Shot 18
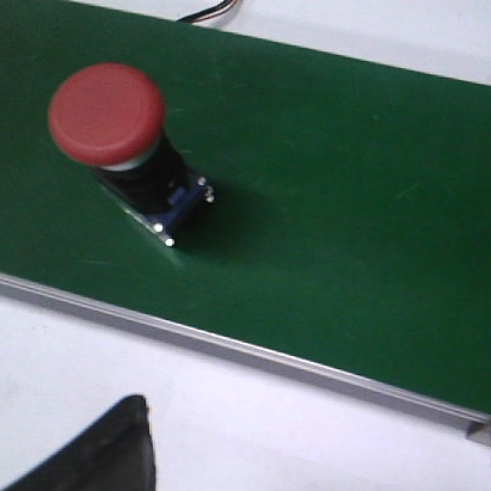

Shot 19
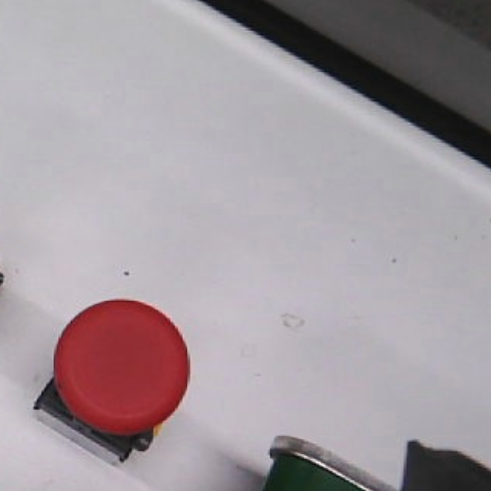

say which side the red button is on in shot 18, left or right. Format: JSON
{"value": "left"}
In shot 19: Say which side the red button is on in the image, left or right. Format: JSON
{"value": "left"}
